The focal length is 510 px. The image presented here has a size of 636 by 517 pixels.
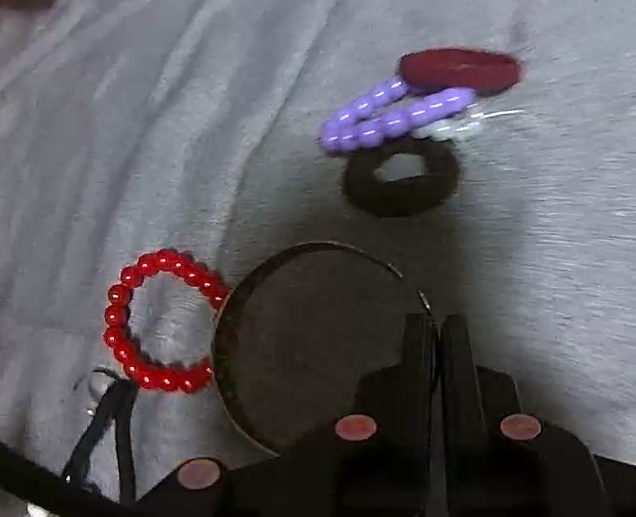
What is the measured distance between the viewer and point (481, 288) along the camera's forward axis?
0.160 m

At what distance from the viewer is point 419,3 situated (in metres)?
0.247

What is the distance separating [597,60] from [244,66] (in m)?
0.184

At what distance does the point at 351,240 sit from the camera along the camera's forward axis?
185mm

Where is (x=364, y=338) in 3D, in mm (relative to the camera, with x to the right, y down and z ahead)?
(13, 23, 141)

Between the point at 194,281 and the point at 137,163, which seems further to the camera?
the point at 137,163

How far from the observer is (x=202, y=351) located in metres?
0.186

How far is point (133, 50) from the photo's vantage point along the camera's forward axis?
328 mm

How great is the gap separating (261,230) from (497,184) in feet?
0.308

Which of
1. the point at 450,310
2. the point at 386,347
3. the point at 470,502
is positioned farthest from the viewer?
the point at 450,310

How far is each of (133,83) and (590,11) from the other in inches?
10.90

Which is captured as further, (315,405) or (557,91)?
(557,91)

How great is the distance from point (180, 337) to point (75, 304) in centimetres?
7.1

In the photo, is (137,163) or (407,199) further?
(137,163)

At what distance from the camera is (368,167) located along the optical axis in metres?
0.184

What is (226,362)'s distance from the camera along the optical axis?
0.151 m

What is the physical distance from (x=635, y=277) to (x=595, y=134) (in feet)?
0.209

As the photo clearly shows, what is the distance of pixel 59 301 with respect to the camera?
0.757 ft

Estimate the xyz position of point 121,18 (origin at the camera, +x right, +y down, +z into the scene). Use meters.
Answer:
(-0.178, -0.193, 0.373)

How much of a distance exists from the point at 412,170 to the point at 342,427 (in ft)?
0.376

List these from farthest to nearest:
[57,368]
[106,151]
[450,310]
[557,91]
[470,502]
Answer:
1. [106,151]
2. [57,368]
3. [557,91]
4. [450,310]
5. [470,502]

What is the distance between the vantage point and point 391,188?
0.177 metres

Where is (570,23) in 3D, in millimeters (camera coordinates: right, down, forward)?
(120, -115, 204)
